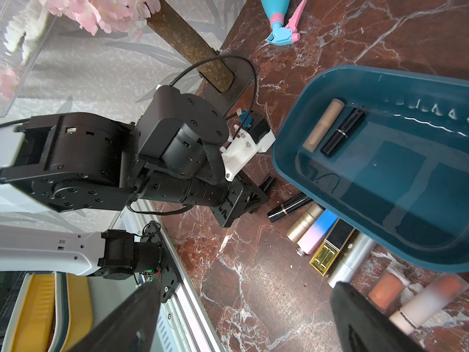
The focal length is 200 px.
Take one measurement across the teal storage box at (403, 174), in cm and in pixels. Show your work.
Actual size ≈ 17.8 cm
Edge pixels: (392, 252), (418, 73)
Apparent size = √((418 - 392)² + (252 - 73)²) = 181 px
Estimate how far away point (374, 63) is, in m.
0.31
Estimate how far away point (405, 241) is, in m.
0.23
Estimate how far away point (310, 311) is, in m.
0.27
